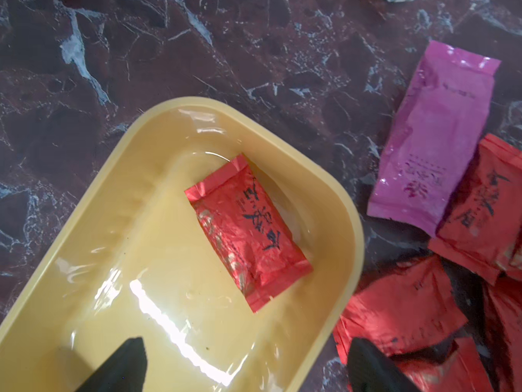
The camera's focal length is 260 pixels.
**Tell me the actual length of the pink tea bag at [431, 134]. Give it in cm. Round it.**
13 cm

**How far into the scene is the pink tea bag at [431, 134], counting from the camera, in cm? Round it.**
20 cm

